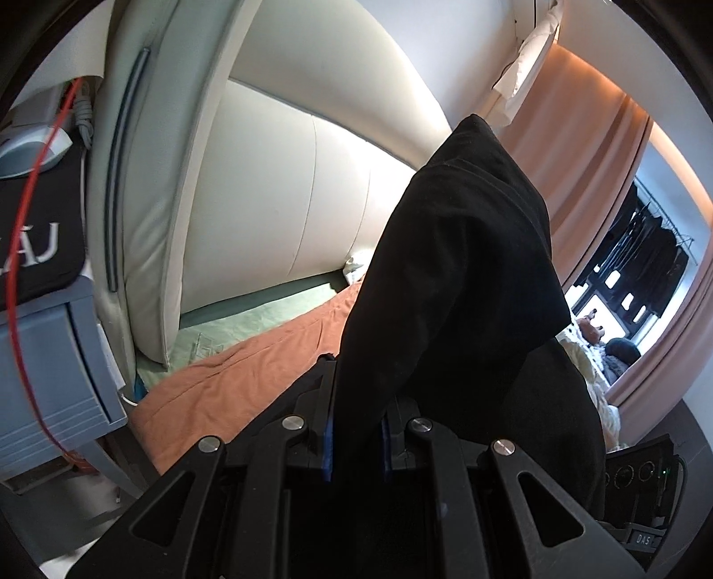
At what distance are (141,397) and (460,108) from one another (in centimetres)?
148.6

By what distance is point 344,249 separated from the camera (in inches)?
27.24

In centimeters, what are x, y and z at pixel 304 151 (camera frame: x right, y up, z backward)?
(-8.5, 25.7, -41.2)

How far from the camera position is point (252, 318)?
1.705 ft

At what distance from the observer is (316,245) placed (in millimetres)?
586

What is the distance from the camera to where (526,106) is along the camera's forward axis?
3.635 feet

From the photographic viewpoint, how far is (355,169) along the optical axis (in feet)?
1.846

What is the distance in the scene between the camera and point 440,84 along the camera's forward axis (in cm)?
74.8

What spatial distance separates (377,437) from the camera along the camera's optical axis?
0.086m

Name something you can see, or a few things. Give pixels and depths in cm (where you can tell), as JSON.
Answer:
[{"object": "bed", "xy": [250, 374], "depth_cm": 40.7}, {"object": "black garment", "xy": [459, 285]}]

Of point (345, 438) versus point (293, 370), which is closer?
point (345, 438)

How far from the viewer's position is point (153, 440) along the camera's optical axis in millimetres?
246

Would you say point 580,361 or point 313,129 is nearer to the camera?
point 313,129

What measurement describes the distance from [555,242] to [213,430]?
175.6 cm

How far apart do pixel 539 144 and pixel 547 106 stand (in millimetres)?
297

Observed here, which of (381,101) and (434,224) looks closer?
(434,224)

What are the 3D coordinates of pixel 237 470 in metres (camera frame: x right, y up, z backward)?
(-0.033, -0.048, -0.062)

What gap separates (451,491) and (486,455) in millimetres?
24
